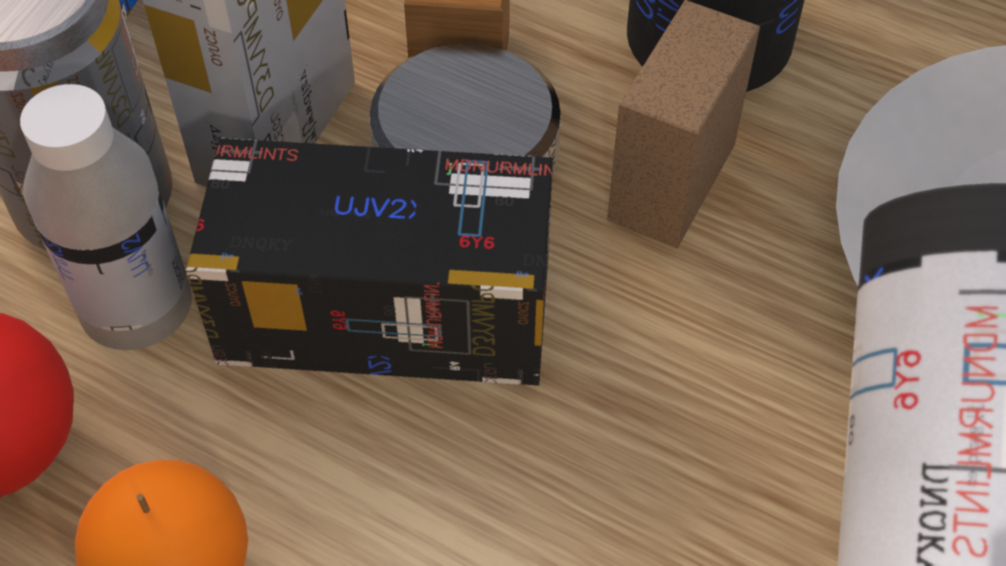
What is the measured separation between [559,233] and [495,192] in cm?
8.2

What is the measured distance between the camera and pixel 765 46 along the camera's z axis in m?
0.635

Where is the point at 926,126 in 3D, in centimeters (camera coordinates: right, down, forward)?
(19.4, -7.2, 63.4)

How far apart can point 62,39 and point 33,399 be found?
5.22 inches

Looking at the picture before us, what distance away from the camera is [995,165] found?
2.078 ft

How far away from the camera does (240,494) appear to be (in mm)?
542

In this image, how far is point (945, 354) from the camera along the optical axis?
0.938 ft

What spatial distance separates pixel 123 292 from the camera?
1.796ft

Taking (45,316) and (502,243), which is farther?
(45,316)

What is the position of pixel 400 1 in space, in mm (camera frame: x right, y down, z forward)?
(-52, -143, 700)

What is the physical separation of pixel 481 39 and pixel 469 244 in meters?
0.152

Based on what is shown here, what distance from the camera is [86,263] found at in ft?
1.736

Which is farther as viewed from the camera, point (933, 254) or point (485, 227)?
point (485, 227)

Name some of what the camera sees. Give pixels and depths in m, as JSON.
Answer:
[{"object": "box", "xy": [374, 260], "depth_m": 0.521}]

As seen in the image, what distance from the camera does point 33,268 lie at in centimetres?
60.4

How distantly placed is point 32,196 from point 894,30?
0.420 metres

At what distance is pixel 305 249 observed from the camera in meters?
0.524
